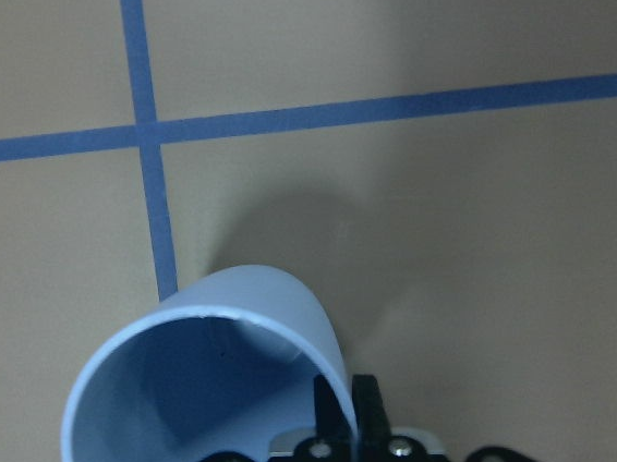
[request] Can you tell if the point at (608, 89) is more than 470 millimetres away from the camera?
Options: No | Yes
[reply] No
[request] Estimate the distance that separates the point at (214, 206) and the point at (485, 162).
Options: 186 millimetres | 285 millimetres | 79 millimetres | 121 millimetres
[reply] 121 millimetres
[request] What is the distance between the point at (608, 89) and the point at (338, 456), measured point to point?
Options: 94 millimetres | 191 millimetres | 46 millimetres | 387 millimetres
[reply] 191 millimetres
[request] which is nearer, the point at (485, 162) or the point at (338, 456)
Options: the point at (485, 162) | the point at (338, 456)
[reply] the point at (338, 456)
[request] Depth of the point at (395, 163) from the viewer?
Options: 221 millimetres | 104 millimetres
[reply] 221 millimetres
[request] Quick one: depth of the point at (366, 302)?
Options: 230 millimetres | 146 millimetres
[reply] 230 millimetres
[request] How far is it from the point at (262, 255) over to the point at (395, 163)?
Options: 145 millimetres | 72 millimetres
[reply] 72 millimetres
[request] From this vantage point, how far off is the point at (262, 255)?
Options: 106 millimetres | 498 millimetres | 1079 millimetres | 230 millimetres
[reply] 230 millimetres
